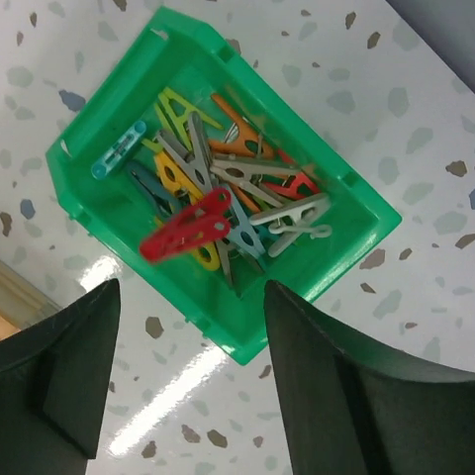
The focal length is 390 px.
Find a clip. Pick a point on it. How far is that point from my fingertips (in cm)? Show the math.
Where the fingertips would meet: pixel (191, 290), depth ≈ 14.9 cm
Clip: pixel (113, 157), depth ≈ 25.6 cm
Forward = object depth - fingertip depth = 25.6 - 14.9 = 10.7 cm
Right of the fingertips ≈ -5.2 cm
Down from the fingertips ≈ -7.4 cm
Total distance = sqrt(forward^2 + right^2 + down^2) = sqrt(10.7^2 + (-5.2)^2 + (-7.4)^2) = 14.0 cm
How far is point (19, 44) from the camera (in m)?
0.277
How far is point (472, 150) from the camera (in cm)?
26.4
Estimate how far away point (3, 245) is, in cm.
31.0
